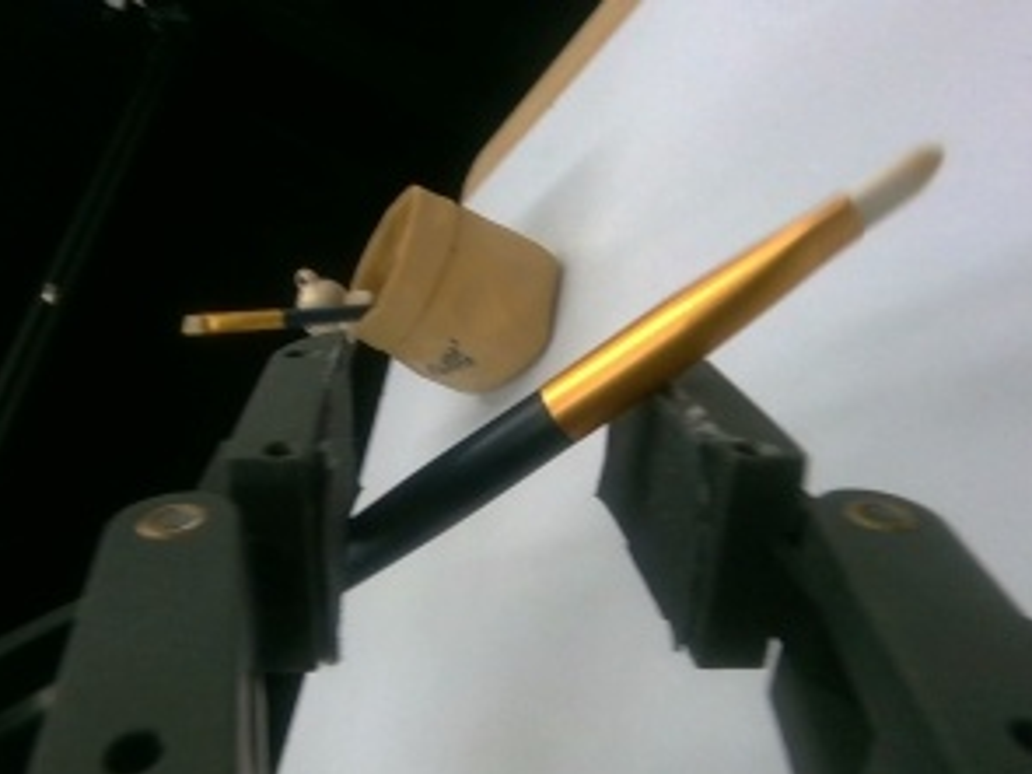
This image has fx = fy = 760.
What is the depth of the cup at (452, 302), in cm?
33.9
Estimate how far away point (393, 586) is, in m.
0.40
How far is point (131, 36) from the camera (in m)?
1.08
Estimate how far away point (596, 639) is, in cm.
22.7
